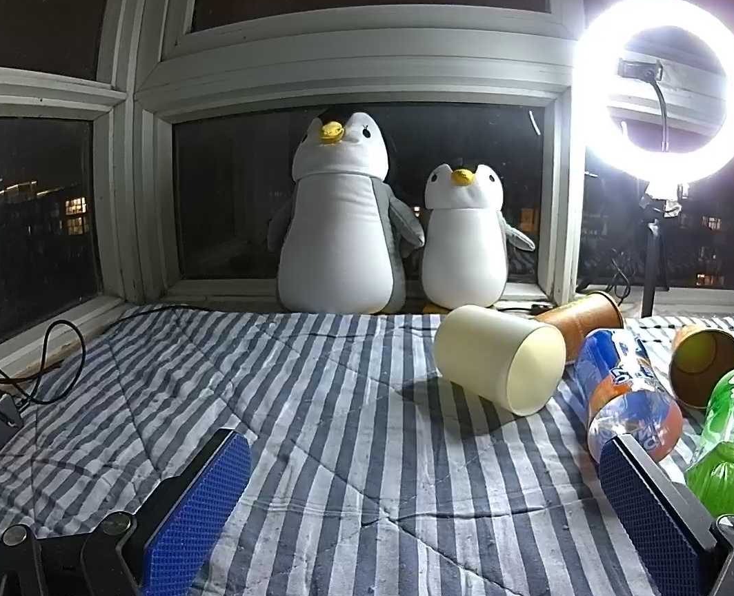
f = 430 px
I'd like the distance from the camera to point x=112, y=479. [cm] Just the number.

23.9

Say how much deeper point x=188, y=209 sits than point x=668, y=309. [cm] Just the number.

16.0

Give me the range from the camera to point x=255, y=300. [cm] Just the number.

66.5

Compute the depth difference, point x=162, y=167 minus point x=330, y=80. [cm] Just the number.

11.5

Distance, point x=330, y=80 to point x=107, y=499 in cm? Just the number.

57.3

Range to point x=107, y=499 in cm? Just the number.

22.0

